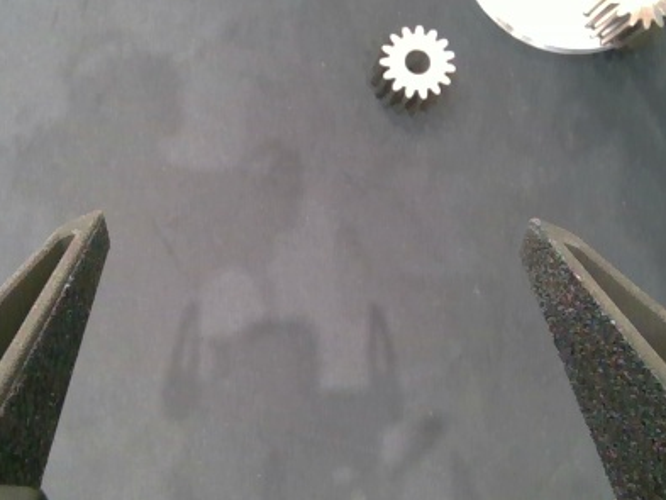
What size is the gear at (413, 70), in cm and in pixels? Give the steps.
Real span ~ 4.4 cm
Edge pixels: (400, 107), (429, 30)
Span in the image = sqrt((429 - 400)**2 + (107 - 30)**2) = 82 px
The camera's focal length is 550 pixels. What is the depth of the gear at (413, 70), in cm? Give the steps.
Depth = focal length * real span / span in the image = 550 * 4.4 / 82 = 29.5 cm
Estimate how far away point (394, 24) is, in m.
0.333
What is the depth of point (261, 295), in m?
0.315
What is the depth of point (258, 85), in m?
0.326
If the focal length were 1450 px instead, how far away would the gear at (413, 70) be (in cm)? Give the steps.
Depth = focal length * real span / span in the image = 1450 * 4.4 / 82 = 77.8 cm
